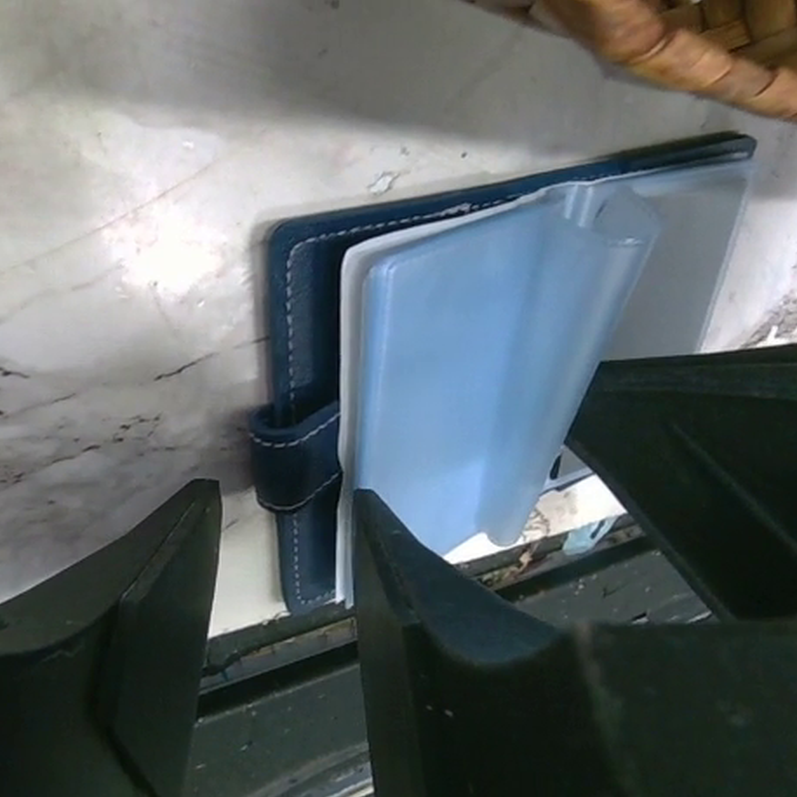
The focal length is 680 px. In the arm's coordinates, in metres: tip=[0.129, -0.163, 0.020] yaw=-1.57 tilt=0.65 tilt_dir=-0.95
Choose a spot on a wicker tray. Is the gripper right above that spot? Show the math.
Wicker tray: at (738, 61)
Spot straight below the gripper: (274, 500)
Gap right in the picture: about 0.014 m
Gap up in the picture: about 0.087 m
Picture right, in the arm's axes = (cos(yaw), sin(yaw)) = (cos(-1.57), sin(-1.57)) = (0.001, -1.000)
Picture up, in the arm's axes = (-sin(yaw), cos(yaw)) = (1.000, 0.001)
Move = gap right * picture right + gap up * picture up = 0.014 * (0.001, -1.000) + 0.087 * (1.000, 0.001) = (0.087, -0.014) m
Target = tip + move = (0.129, -0.163) + (0.087, -0.014) = (0.216, -0.177) m
Length of the move = sqrt(0.087^2 + (-0.014)^2) = 0.088 m
Lined up (within 0.02 m)? 0.088 >= 0.02, so no
